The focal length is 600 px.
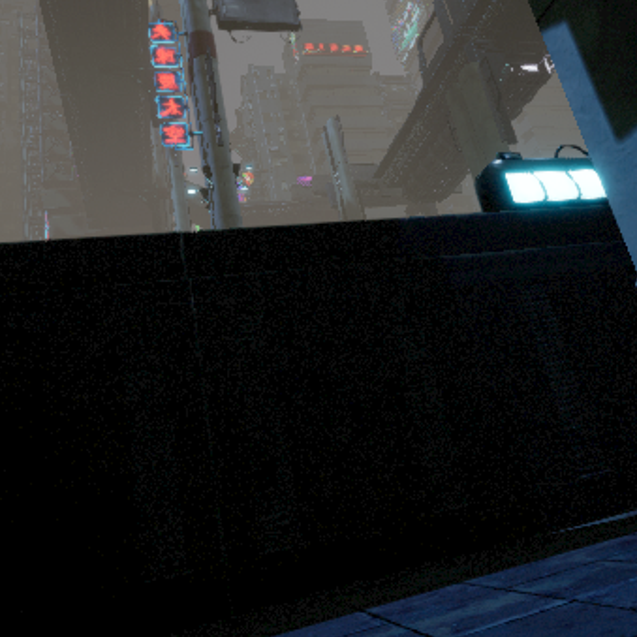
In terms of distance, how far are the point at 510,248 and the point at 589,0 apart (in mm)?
1554

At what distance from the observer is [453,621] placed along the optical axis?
6.05ft

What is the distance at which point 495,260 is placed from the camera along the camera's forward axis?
3.76 metres

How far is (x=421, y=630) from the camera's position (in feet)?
5.97

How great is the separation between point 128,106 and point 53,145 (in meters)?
19.6

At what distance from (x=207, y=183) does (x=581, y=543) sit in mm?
18866

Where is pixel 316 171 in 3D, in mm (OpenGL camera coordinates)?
(-195, 17016, -67975)

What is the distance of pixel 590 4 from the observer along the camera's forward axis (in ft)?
10.4

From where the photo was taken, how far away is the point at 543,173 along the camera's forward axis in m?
4.29

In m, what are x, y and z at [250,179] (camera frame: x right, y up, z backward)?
(-8.09, 16.88, -71.35)

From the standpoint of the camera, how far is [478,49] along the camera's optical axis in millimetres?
23957

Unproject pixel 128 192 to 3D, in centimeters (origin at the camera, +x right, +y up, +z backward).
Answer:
(-1646, 1111, -5217)

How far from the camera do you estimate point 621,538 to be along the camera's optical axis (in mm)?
2617

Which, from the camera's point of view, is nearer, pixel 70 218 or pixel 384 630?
pixel 384 630

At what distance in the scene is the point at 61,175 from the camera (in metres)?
59.6

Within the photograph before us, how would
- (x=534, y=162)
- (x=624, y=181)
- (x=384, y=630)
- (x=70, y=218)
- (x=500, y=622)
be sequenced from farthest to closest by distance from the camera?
(x=70, y=218) → (x=534, y=162) → (x=624, y=181) → (x=384, y=630) → (x=500, y=622)

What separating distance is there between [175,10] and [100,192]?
35990 millimetres

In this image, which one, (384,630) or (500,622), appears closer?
(500,622)

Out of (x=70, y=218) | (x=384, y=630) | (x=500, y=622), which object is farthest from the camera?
(x=70, y=218)

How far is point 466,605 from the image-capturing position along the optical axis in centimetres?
200

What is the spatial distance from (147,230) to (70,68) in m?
24.1

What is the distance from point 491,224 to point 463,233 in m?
0.24

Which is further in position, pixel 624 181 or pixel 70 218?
pixel 70 218
